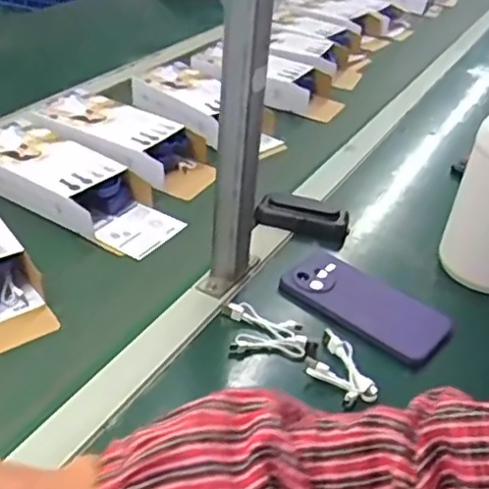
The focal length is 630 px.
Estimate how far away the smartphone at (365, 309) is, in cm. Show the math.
Opposite edges: (295, 265), (439, 348)
Physical size across the view ≈ 16.6 cm
Size in the image = √((439 - 295)² + (348 - 265)²) = 166 px
Depth = focal length · physical size / size in the image = 630 · 16.6 / 166 = 63.0 cm
